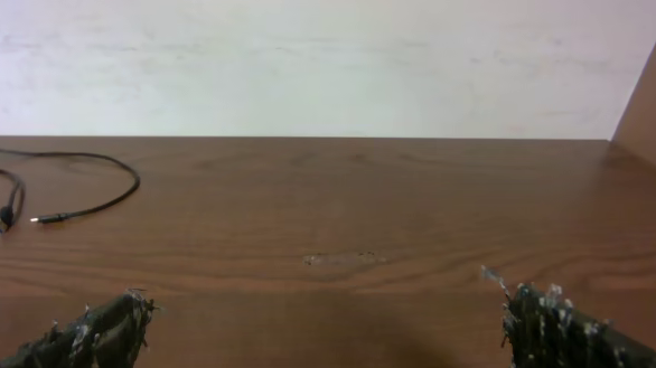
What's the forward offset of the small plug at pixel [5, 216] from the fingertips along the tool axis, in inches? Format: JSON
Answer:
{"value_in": 10.7}
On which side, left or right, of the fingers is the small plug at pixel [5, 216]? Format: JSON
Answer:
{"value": "left"}
